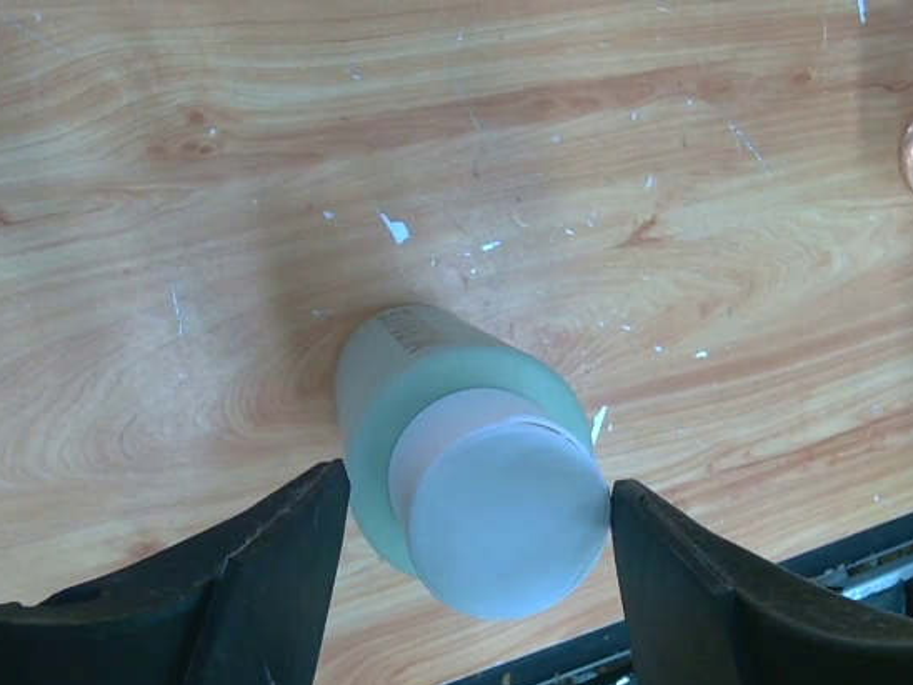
Q: I need to know whether the white bottle is less than 3 cm from the hand's fingertips.
(a) No
(b) Yes
A: b
